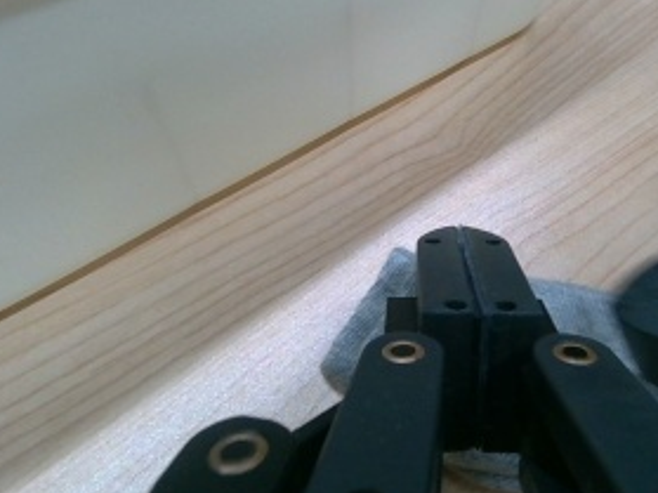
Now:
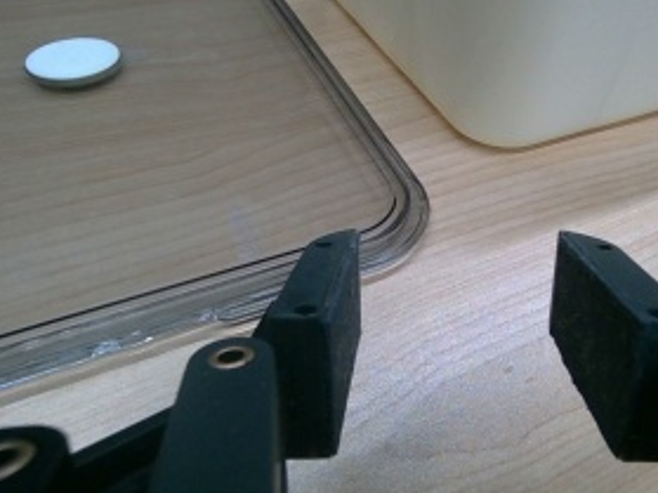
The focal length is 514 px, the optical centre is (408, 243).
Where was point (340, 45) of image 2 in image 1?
out of view
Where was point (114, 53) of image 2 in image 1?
out of view
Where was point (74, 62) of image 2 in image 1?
out of view
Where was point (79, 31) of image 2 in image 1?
out of view
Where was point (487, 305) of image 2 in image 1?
out of view
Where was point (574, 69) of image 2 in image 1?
out of view
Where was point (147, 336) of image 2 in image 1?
out of view
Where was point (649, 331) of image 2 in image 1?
on the gripper
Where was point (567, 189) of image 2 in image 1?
out of view
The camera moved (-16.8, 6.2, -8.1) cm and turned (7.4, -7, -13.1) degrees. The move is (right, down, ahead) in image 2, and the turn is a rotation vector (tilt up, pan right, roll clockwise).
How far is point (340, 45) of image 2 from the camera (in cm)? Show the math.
Match in image 1: out of view, so can't triangulate
Depth ~ 25.4 cm
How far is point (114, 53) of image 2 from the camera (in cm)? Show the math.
Match in image 1: out of view, so can't triangulate
Depth ~ 22.0 cm
